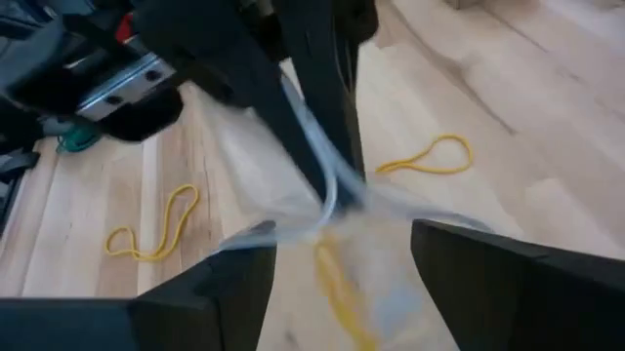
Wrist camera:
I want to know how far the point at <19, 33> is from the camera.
From the lens, the point at <19, 33> is about 36.2 centimeters away.
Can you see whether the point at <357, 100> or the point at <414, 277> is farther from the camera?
Of the point at <357, 100> and the point at <414, 277>, the one with the larger depth is the point at <357, 100>.
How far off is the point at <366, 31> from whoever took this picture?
The point at <366, 31> lies at roughly 12.3 centimeters from the camera.
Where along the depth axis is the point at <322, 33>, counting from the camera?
Seen from the camera, the point at <322, 33> lies at a depth of 8.8 centimeters.
